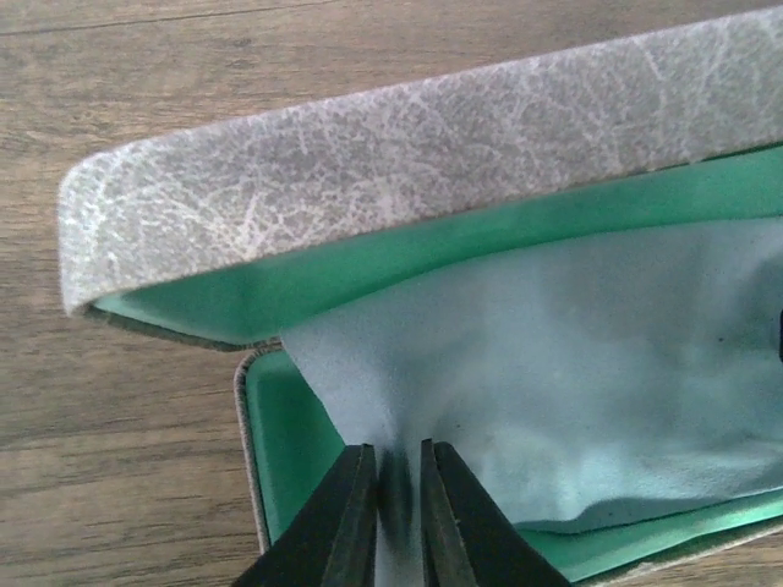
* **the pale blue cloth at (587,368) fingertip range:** 5.3 centimeters
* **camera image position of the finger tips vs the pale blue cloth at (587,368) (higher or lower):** lower
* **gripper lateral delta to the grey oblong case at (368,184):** left by 0.3 centimeters
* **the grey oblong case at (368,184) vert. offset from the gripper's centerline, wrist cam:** up by 6.1 centimeters
